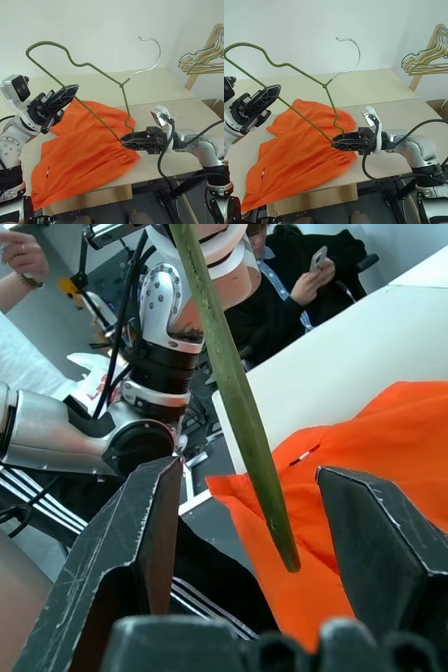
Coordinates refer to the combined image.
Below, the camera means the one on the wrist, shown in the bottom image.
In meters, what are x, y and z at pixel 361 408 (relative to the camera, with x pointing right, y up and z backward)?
(0.152, 0.044, -0.410)

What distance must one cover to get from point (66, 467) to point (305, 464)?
0.22 metres

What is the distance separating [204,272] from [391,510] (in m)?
0.08

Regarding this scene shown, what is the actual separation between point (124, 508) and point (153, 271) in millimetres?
262

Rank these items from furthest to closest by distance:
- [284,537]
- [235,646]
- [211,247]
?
[211,247] > [284,537] > [235,646]

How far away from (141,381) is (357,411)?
0.24 m

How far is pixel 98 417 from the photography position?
0.34 m

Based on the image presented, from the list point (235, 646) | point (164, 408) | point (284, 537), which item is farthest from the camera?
point (164, 408)

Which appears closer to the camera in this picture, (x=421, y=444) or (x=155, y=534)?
(x=155, y=534)

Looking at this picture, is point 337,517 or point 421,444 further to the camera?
point 421,444

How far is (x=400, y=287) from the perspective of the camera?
64.7 centimetres

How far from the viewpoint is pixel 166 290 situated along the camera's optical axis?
279mm

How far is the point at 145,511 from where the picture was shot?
2.66 inches

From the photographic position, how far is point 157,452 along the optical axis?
0.36 meters

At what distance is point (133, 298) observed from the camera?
0.30 m

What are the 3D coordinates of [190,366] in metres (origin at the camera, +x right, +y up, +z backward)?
(-0.029, 0.071, -0.322)

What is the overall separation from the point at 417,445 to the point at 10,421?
335 mm

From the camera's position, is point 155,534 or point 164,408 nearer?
point 155,534

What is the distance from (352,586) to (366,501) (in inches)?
0.92

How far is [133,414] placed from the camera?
0.34 meters

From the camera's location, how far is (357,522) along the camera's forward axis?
0.08 metres

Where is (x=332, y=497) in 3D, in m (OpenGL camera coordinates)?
(0.029, -0.013, -0.097)

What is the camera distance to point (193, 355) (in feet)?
1.03
